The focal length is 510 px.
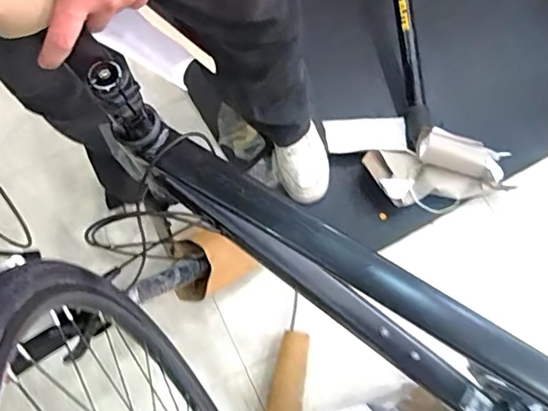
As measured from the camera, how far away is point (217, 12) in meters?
0.686

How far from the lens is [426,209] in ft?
3.460

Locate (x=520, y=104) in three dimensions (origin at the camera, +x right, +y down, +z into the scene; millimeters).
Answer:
(620, -255, 1293)

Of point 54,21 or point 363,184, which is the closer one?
point 54,21

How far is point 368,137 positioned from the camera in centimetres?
112.1

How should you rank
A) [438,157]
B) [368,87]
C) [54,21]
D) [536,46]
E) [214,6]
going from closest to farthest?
[54,21], [214,6], [438,157], [368,87], [536,46]

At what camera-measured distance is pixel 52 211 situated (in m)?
1.120

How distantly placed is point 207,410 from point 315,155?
1.854 feet

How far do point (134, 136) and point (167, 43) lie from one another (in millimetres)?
155

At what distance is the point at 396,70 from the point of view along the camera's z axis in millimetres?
1191

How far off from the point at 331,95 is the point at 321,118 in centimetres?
10.6

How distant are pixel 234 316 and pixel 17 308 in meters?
0.670

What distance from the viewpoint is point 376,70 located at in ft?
3.983

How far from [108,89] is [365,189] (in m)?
0.745

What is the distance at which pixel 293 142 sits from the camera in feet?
3.473

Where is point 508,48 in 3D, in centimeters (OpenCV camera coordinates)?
(61.7, -41.3, 134.8)

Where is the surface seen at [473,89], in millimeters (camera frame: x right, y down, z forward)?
(524, -305, 1344)

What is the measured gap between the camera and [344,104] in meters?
1.190

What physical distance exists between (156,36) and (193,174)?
18.5cm

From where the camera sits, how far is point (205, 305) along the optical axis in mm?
1050

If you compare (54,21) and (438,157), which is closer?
(54,21)

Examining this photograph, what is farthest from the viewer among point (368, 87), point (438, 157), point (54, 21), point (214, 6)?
point (368, 87)

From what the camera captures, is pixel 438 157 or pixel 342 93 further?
pixel 342 93
